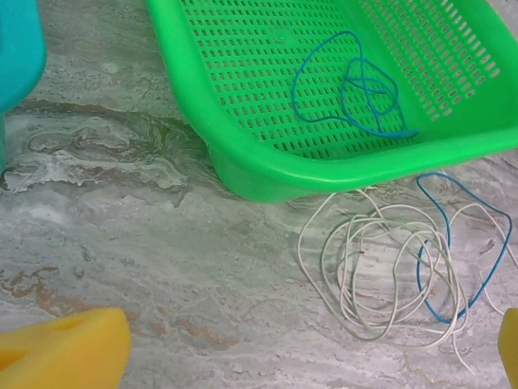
you're the gripper. is the green plastic basket at pixel x=239, y=25 less than 13 centimeters from your fingertips?
[a] No
[b] Yes
[a]
From the wrist camera view, how far is the teal basket at pixel x=22, y=37 from the fingertips?
[a] 29 centimeters
[b] 14 centimeters
[b]
